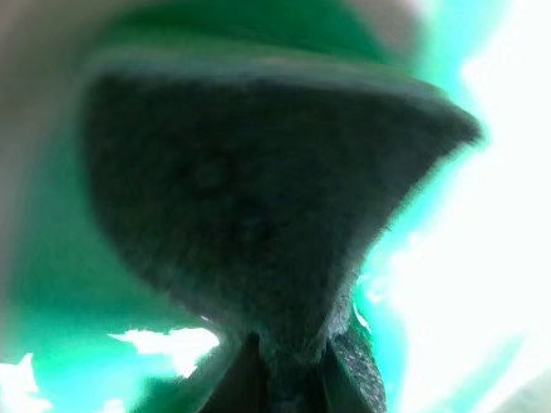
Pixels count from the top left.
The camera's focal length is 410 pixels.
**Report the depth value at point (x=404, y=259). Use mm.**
108

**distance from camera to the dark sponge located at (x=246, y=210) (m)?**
0.081

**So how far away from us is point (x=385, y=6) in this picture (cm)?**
8.2

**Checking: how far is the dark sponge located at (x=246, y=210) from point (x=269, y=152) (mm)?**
12

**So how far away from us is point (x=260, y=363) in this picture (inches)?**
3.0

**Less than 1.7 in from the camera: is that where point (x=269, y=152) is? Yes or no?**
No

